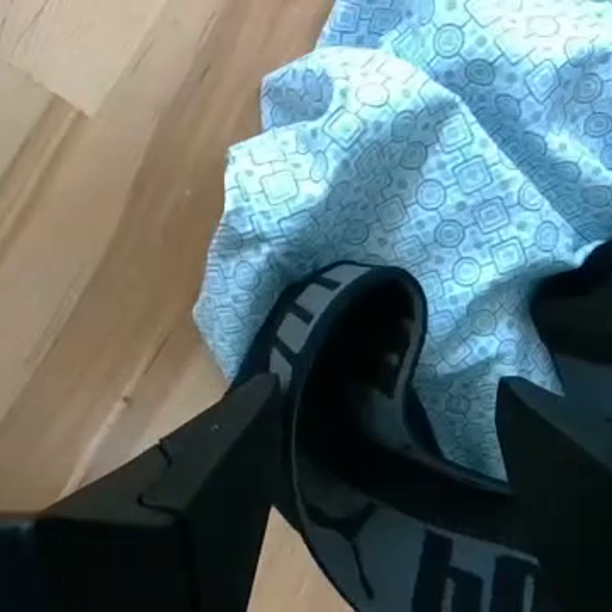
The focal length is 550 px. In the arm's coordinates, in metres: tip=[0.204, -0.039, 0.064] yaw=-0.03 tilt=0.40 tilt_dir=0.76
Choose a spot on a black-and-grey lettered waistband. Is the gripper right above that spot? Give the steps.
Black-and-grey lettered waistband: pixel (351, 383)
Where the gripper would land: (350, 383)
Gap right in the image ~ 0.001 m
Gap up in the image ~ 0.000 m
Image right, in the arm's axes = (cos(yaw), sin(yaw)) = (cos(-0.03), sin(-0.03)) = (1.000, -0.030)
Image up, in the arm's axes = (-sin(yaw), cos(yaw)) = (0.030, 1.000)
Move = gap right * image right + gap up * image up = 0.001 * (1.000, -0.030) + 0.000 * (0.030, 1.000) = (0.001, 0.000) m
New position = tip + move = (0.204, -0.039) + (0.001, 0.000) = (0.205, -0.039) m
Distance to move = sqrt(0.001**2 + 0.000**2) = 0.001 m
Lined up (within 0.02 m)? 0.001 < 0.02, so yes
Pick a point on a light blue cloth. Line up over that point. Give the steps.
Light blue cloth: pixel (504, 187)
Where the gripper would land: (350, 383)
Gap right in the image ~ 0.036 m
Gap up in the image ~ 0.047 m
Image right, in the arm's axes = (cos(yaw), sin(yaw)) = (cos(-0.03), sin(-0.03)) = (1.000, -0.030)
Image up, in the arm's axes = (-sin(yaw), cos(yaw)) = (0.030, 1.000)
Move = gap right * image right + gap up * image up = 0.036 * (1.000, -0.030) + 0.047 * (0.030, 1.000) = (0.037, 0.046) m
New position = tip + move = (0.204, -0.039) + (0.037, 0.046) = (0.241, 0.007) m
Distance to move = sqrt(0.037**2 + 0.046**2) = 0.059 m
Lined up before moving (within 0.02 m)? 0.059 >= 0.02, so no
